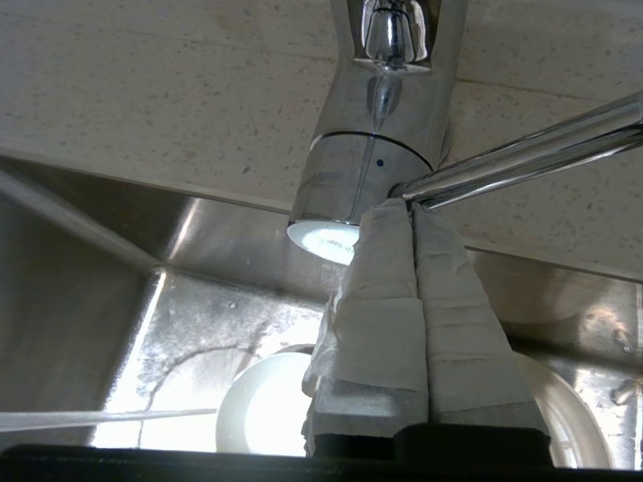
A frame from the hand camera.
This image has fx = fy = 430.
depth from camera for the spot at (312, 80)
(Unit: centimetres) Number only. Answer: 22
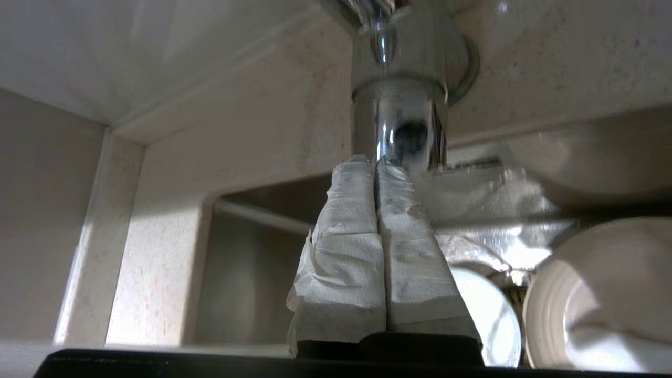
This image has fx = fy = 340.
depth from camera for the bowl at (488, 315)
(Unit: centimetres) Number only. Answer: 31
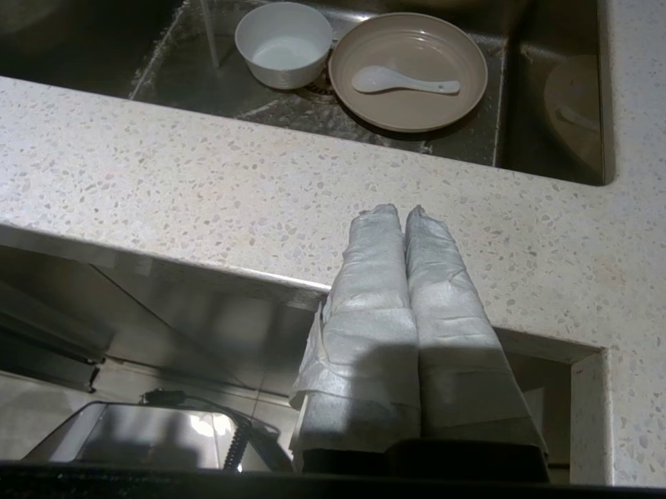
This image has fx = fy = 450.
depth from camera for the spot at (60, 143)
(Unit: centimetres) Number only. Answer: 24
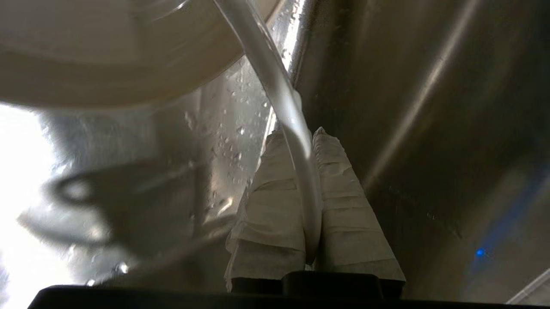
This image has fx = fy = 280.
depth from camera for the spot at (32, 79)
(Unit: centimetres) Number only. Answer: 11
